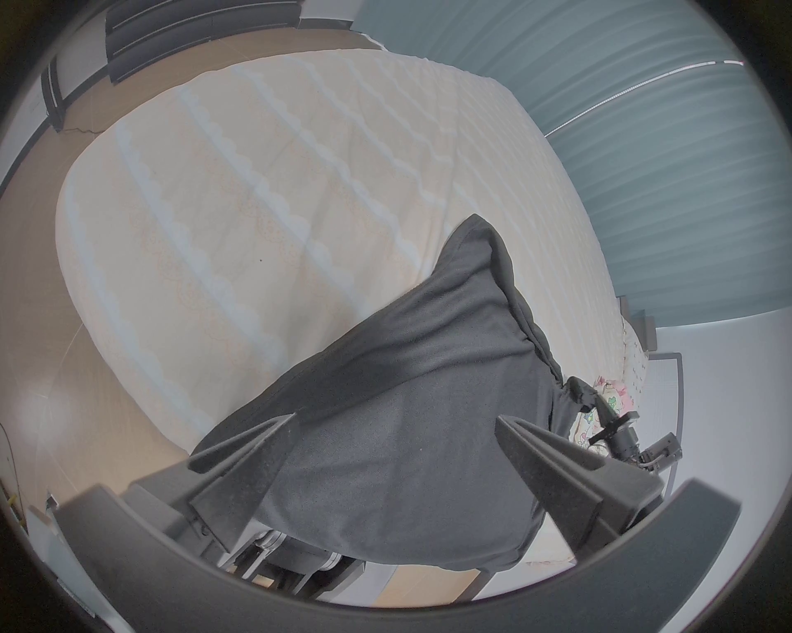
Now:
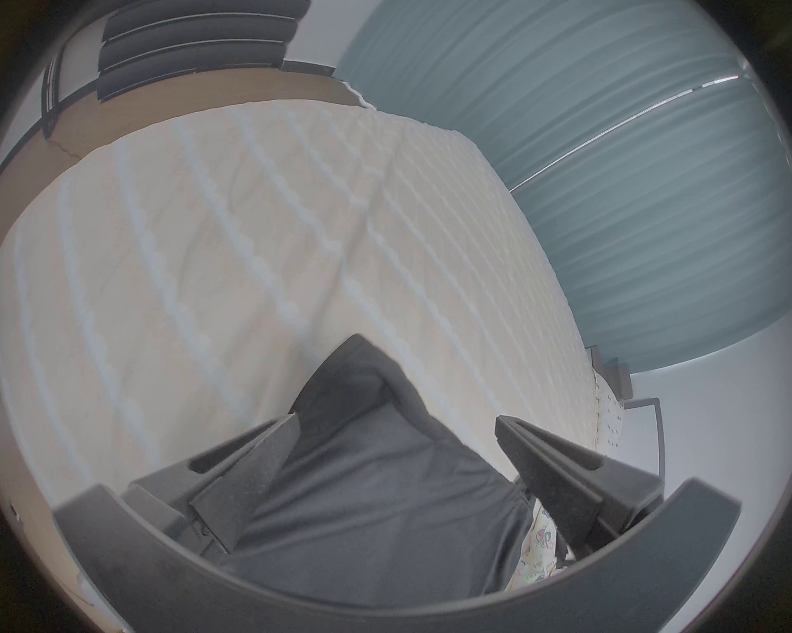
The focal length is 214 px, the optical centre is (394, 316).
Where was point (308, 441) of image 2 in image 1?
[454, 280]
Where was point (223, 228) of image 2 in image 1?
[367, 137]
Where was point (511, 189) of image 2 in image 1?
[545, 135]
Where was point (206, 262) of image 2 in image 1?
[363, 156]
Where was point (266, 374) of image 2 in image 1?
[421, 234]
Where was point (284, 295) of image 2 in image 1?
[421, 185]
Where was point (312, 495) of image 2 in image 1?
[456, 327]
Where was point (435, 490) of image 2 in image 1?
[522, 349]
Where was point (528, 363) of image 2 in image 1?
[571, 281]
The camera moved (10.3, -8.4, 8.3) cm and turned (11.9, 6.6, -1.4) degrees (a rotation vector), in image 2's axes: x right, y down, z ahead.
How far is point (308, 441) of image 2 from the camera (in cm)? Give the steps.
In image 1: (454, 280)
Lens distortion: too large to triangulate
Depth ≈ 14.2 cm
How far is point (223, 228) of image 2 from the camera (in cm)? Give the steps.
In image 1: (367, 137)
Lens distortion: too large to triangulate
Depth ≈ 15.4 cm
